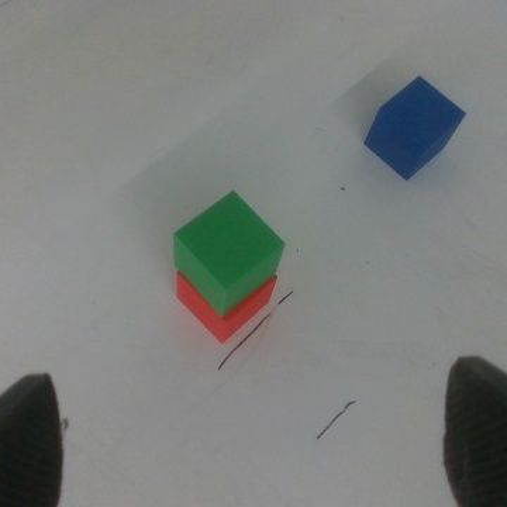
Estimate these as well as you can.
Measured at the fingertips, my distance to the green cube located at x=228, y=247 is 26 centimeters.
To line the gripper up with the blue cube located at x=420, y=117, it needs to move 15 centimeters to the right.
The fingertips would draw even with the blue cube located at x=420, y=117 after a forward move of 42 centimeters.
